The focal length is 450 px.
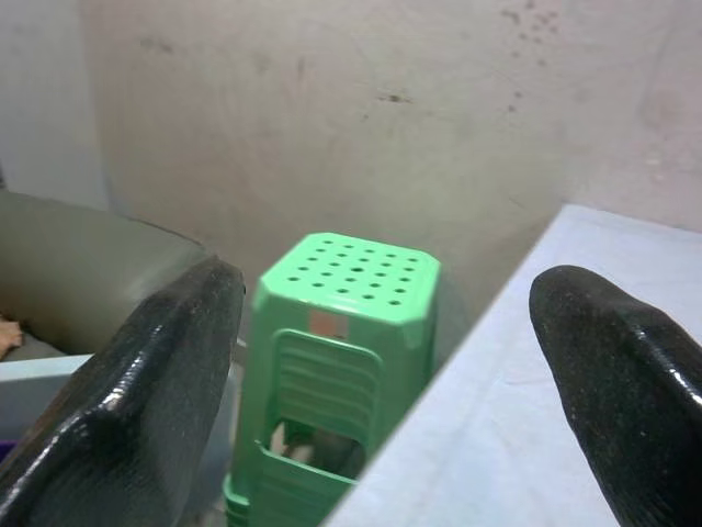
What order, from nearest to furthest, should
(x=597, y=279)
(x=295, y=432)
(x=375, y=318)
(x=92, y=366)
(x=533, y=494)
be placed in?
(x=92, y=366), (x=597, y=279), (x=533, y=494), (x=375, y=318), (x=295, y=432)

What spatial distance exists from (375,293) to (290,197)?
42.5cm

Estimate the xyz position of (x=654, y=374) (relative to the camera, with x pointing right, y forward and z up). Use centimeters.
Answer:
(4.3, 6.2, -1.7)

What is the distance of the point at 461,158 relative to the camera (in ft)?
2.652

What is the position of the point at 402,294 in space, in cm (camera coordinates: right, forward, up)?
(7.7, 66.9, -5.6)

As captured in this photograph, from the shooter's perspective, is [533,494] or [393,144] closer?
[533,494]

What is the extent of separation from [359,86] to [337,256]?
0.339 metres

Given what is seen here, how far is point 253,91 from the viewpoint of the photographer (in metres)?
0.966

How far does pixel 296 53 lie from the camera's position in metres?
0.888

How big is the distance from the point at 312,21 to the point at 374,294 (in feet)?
1.824

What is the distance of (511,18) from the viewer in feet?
2.348

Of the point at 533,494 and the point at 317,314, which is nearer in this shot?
the point at 533,494

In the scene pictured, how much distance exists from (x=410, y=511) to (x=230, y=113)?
0.996 m

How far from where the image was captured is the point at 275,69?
0.923 metres

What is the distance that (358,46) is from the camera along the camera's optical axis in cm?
83.1

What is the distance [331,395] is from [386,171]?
0.437m

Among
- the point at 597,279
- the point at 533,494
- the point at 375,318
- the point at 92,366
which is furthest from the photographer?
the point at 375,318

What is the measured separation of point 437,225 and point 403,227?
7.0 cm

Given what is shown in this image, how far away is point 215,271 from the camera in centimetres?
8.9

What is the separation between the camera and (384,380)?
630 mm

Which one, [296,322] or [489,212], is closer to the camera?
[296,322]

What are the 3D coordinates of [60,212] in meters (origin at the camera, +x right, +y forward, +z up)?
(-0.581, 0.890, 0.089)

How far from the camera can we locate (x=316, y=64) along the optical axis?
876mm
